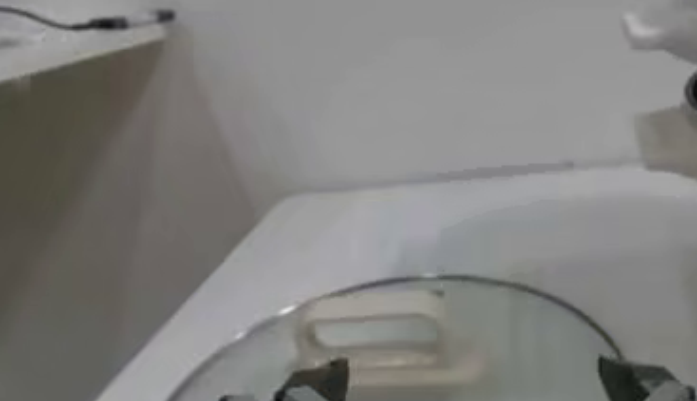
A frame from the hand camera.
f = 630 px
Input: Could you tell me how far apart the spot at pixel 38,284 and the spot at pixel 71,268 really are (mm)?
Output: 59
Input: Could you tell me how far apart the spot at pixel 481,230 and the spot at pixel 367,272 really are (mm)?
Output: 114
Input: Could you tell me how far apart the spot at pixel 430,350 and the spot at pixel 447,141 really are (mm)?
Output: 371
Input: am i right that the spot at pixel 675,6 is further from camera than the spot at pixel 481,230
Answer yes or no.
Output: No
Input: Could you estimate how far the spot at pixel 71,268 is from the camera (mm)?
Output: 864
Input: Please tell me the depth of the spot at pixel 447,141 as seen from the camera. In mm, please.
Output: 678
